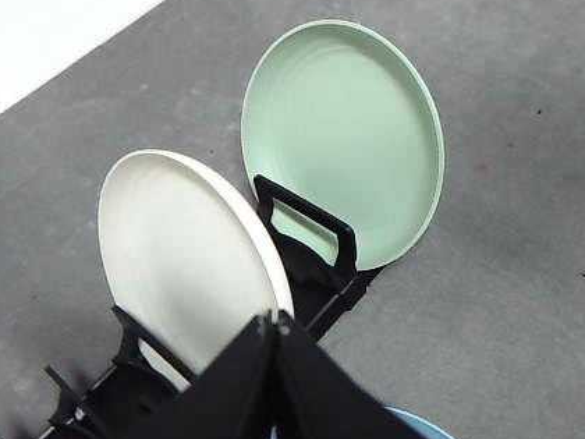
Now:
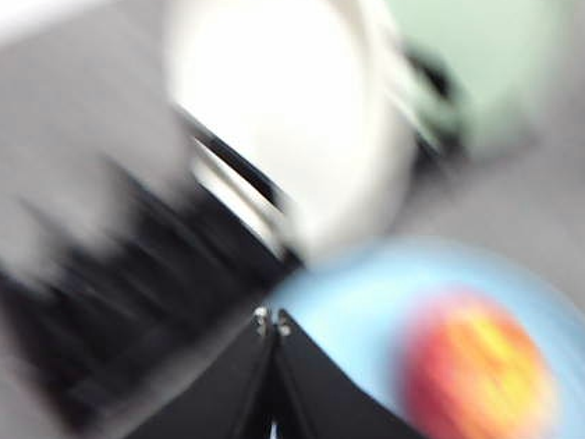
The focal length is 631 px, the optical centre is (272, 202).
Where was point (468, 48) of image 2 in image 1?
[367, 203]
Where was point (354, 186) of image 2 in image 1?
hidden
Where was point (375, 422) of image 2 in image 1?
on the gripper
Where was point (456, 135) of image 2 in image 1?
[370, 273]
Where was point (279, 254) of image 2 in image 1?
hidden
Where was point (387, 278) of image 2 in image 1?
hidden
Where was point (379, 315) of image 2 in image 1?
out of view
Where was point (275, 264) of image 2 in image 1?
hidden
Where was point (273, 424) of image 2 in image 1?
on the gripper
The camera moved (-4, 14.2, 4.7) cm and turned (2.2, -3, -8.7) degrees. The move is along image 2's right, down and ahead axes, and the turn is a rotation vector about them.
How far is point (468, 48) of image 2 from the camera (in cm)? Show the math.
Same point in image 1: (367, 203)
Lens distortion: small
Without the rotation = (367, 203) rotated by (-2.2, 3, 8.7) degrees = (398, 244)
Shift in y = 244 - 48 = 196 px
Pixels from centre = 244 - 202 = 42 px
Depth = (focal length * move down - pixels from centre * move ahead) / shift = (631 * 14.2 - 42 * 4.7) / 196 = (8960.2 - 197.4) / 196 = 8762.8 / 196 = 44.7 cm
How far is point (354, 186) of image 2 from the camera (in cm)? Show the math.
Same point in image 1: hidden, so can't triangulate
Estimated depth: about 36.6 cm
